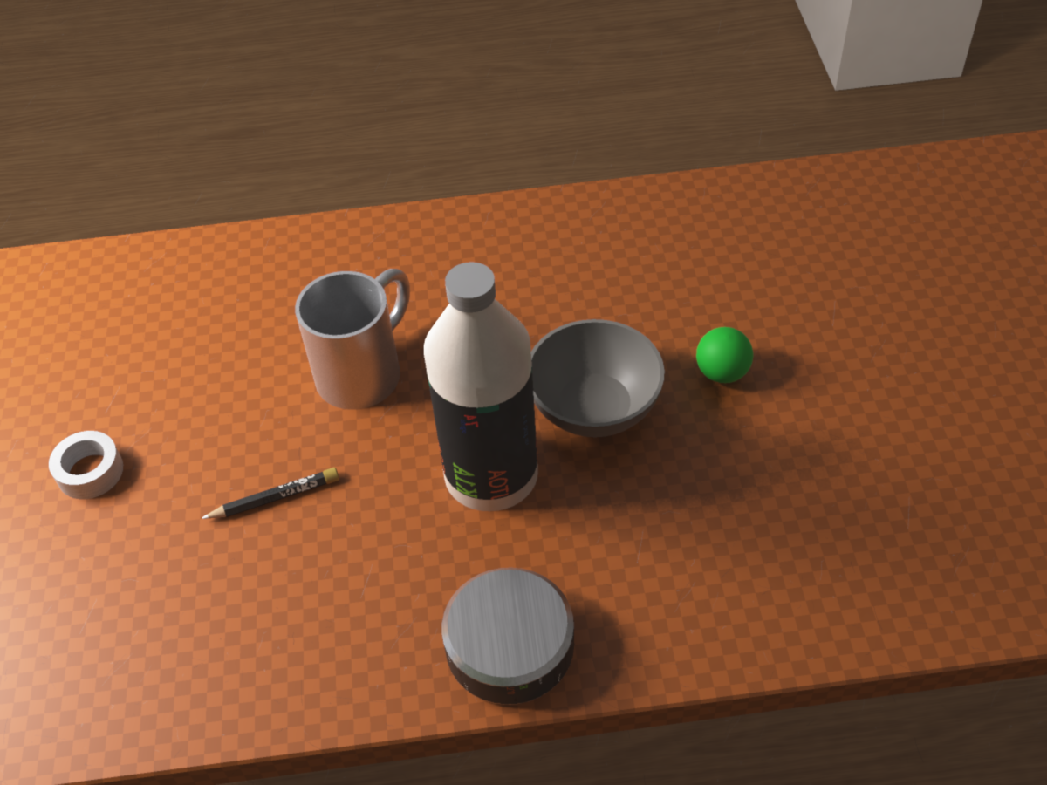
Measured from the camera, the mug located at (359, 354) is 907 mm away.
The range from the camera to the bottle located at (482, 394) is 786 mm.
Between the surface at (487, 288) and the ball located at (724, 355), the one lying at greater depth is the ball located at (724, 355).
